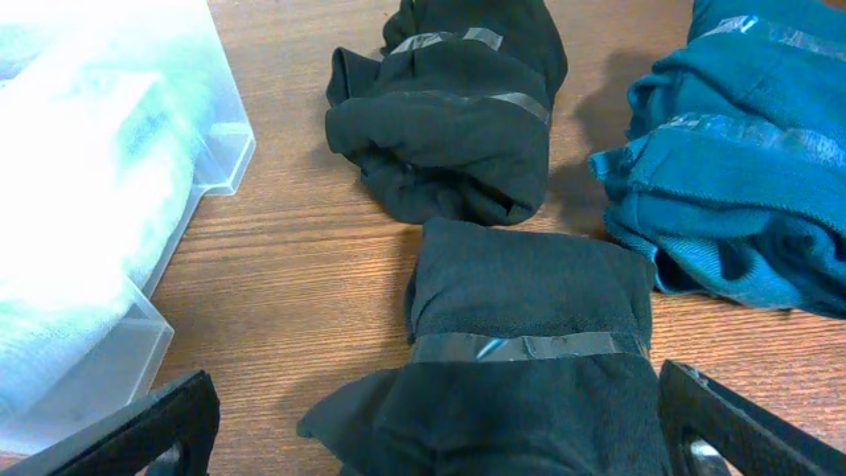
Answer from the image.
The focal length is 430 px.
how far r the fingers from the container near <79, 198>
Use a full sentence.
The separation between the fingertips and the container near <79, 198> measures 18.4 centimetres.
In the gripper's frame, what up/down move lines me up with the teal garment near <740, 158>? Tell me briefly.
Shift 2.5 centimetres up.
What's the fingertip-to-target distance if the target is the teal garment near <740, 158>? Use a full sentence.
The gap between the jaw tips and the teal garment near <740, 158> is about 18.2 centimetres.
